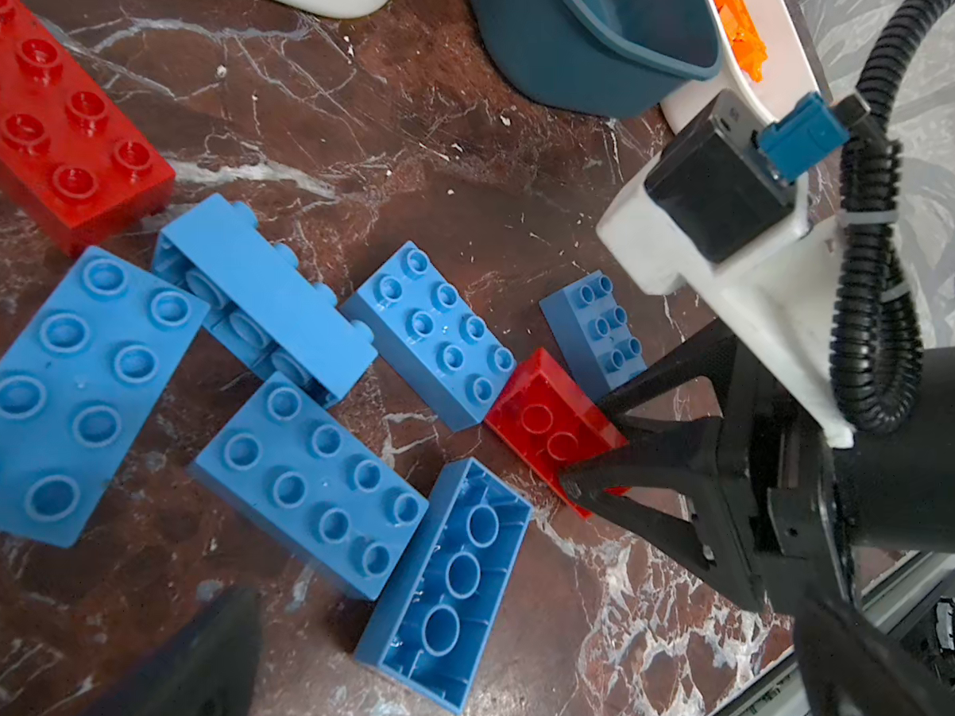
Suppose a hand passes sideways just in front of the lens, blocking the small red plastic brick seen at (547,419) later than the blue brick seen at (17,471). From which side, left or right, did it enter?
Left
Starting at the small red plastic brick seen at (547,419) in the picture, which horizontal direction leads away from the blue brick seen at (17,471), right or left?
Right
